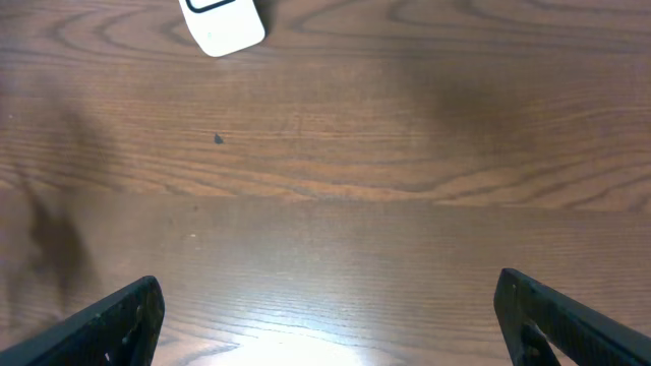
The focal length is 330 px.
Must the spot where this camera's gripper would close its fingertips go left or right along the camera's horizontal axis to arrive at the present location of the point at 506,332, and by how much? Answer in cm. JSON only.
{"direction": "right", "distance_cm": 5.0}

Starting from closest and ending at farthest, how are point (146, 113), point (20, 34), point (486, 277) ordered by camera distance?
point (486, 277), point (146, 113), point (20, 34)

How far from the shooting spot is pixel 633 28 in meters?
0.395

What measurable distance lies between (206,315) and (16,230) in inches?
12.24

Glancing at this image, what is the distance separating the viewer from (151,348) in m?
0.087

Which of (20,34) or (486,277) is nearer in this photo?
(486,277)

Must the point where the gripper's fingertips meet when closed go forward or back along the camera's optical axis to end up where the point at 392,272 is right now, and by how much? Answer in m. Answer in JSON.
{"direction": "forward", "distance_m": 0.289}

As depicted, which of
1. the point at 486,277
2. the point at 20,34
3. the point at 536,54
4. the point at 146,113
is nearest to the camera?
the point at 486,277

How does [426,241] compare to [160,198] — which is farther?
[160,198]

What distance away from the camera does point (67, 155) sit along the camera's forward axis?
0.472 m

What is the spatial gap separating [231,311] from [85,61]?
433 millimetres

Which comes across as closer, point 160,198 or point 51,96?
point 160,198

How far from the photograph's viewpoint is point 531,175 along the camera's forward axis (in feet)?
1.252

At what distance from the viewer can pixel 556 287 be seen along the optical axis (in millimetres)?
357

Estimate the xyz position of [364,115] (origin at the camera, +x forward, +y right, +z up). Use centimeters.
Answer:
(42.3, 5.4, 8.5)

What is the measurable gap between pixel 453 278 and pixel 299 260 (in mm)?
179

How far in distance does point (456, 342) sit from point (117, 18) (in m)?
0.647

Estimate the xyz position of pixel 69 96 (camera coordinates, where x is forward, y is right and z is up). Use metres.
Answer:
(0.491, -0.379, 0.129)

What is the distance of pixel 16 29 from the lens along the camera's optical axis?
526 millimetres

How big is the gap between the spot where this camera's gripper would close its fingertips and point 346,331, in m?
0.318

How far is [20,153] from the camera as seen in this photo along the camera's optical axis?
0.484 metres

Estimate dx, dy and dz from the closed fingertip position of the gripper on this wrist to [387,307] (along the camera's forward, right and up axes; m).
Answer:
(0.284, 0.075, -0.110)

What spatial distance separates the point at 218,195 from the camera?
1.413ft

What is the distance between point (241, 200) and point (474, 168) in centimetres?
29.0

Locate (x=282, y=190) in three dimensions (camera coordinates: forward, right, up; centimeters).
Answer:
(42.0, -5.1, -1.1)

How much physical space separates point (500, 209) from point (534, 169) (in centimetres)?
6.3

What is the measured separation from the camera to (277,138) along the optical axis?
43.3 cm
